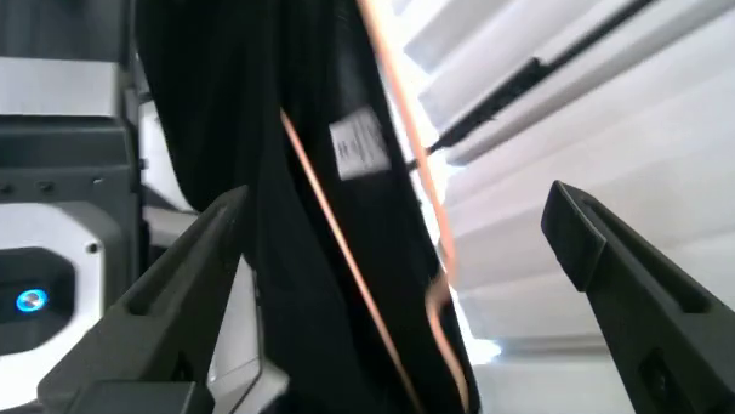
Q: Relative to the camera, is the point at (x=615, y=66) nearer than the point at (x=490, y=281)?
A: Yes.
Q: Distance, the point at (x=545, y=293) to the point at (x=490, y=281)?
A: ~7.5 in.
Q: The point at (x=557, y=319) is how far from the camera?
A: ~39.6 in.
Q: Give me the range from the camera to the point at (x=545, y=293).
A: ~40.8 in.
